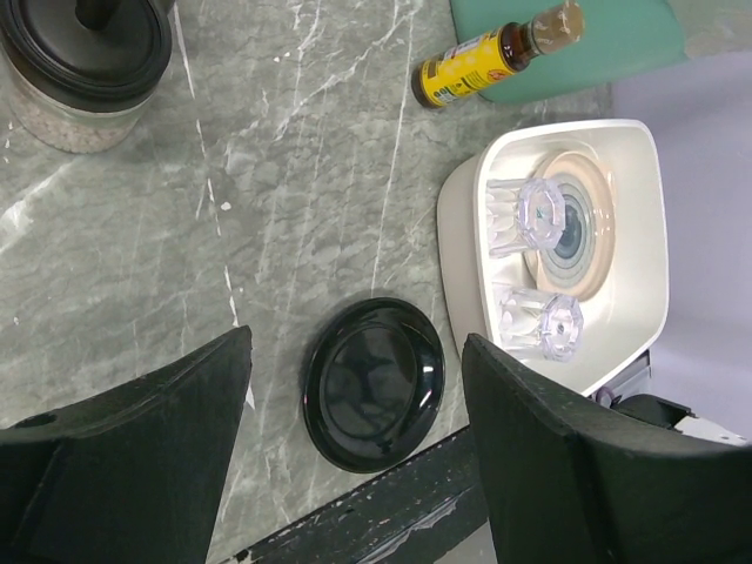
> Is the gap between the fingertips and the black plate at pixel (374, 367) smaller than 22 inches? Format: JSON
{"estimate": true}
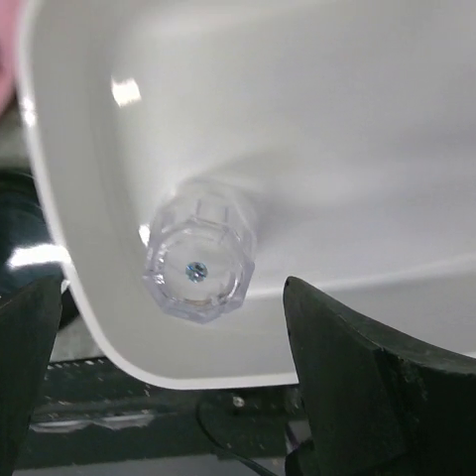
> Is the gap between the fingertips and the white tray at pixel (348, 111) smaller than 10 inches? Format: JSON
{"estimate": true}
